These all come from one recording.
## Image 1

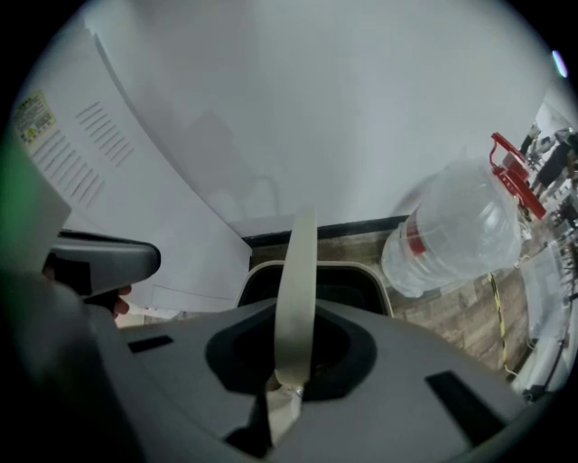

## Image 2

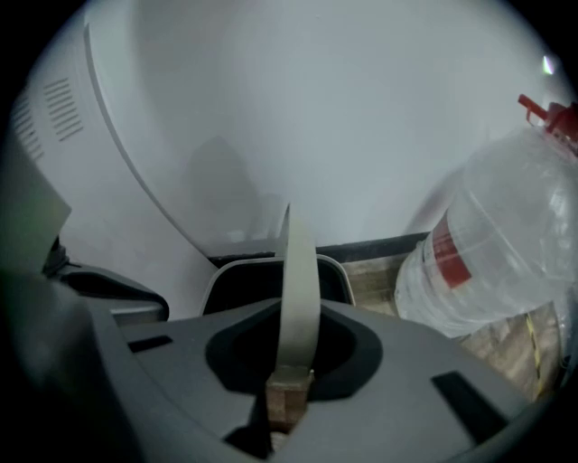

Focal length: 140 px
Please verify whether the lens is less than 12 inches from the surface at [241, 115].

yes

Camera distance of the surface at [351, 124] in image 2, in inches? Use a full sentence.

The surface at [351, 124] in image 2 appears at a camera distance of 6.1 inches.

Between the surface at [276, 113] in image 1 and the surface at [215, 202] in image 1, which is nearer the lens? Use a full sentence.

Comparing the surface at [215, 202] in image 1 and the surface at [276, 113] in image 1, the smaller distance from the camera belongs to the surface at [276, 113] in image 1.

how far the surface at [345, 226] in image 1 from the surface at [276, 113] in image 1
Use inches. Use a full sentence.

The actual distance between the surface at [345, 226] in image 1 and the surface at [276, 113] in image 1 is close to 17.9 inches.

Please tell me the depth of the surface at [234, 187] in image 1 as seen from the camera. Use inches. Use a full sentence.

The range from the camera to the surface at [234, 187] in image 1 is 12.5 inches.

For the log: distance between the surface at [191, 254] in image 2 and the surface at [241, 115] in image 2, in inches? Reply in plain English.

Straight-line distance, the surface at [191, 254] in image 2 to the surface at [241, 115] in image 2: 14.5 inches.

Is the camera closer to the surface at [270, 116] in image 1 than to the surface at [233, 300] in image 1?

yes

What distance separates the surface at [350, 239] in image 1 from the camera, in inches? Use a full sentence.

The estimated depth of the surface at [350, 239] in image 1 from the camera is 22.8 inches.

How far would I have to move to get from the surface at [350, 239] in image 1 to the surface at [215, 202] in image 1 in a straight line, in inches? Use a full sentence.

The direct distance between the surface at [350, 239] in image 1 and the surface at [215, 202] in image 1 works out to 21.5 inches.

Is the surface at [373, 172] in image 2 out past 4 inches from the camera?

yes

